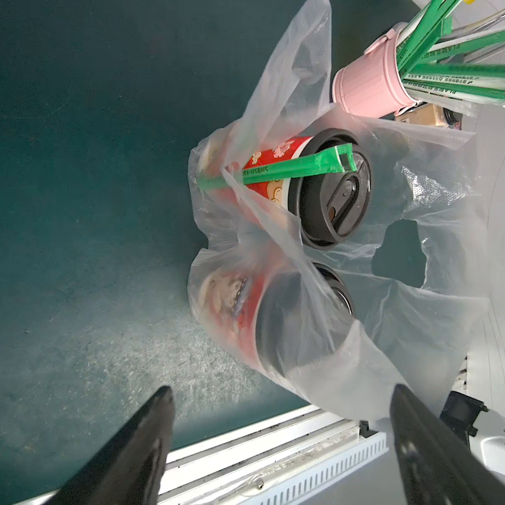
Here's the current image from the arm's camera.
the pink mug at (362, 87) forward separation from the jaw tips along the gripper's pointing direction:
15.6 inches
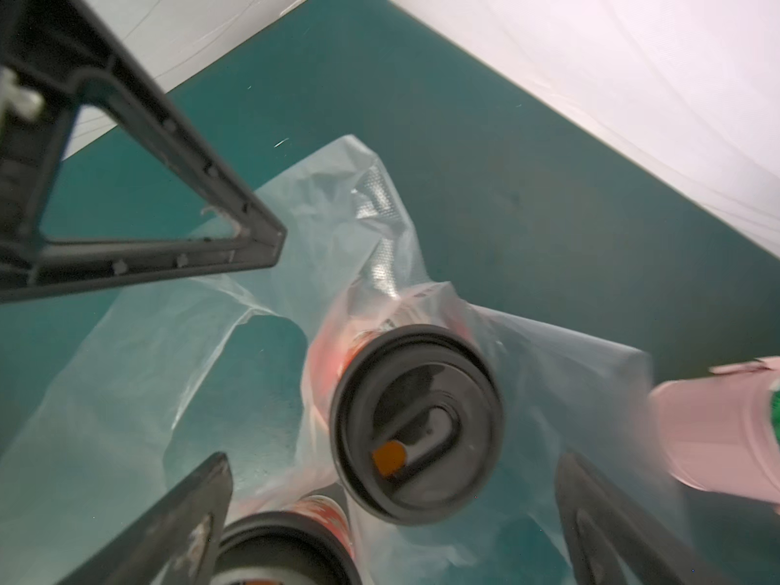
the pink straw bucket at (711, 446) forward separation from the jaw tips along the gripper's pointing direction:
5.0 inches
